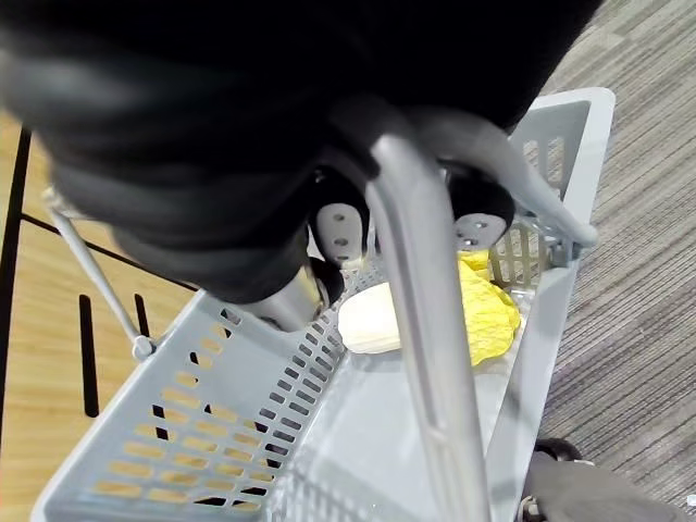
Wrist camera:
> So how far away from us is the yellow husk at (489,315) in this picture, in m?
0.270 metres
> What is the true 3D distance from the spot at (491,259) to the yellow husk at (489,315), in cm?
4.7 centimetres
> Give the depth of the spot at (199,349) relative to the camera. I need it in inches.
10.4 inches
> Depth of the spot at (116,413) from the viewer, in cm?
22.3 centimetres
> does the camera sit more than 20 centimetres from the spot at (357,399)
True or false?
true
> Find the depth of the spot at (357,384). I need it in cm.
34.6 centimetres
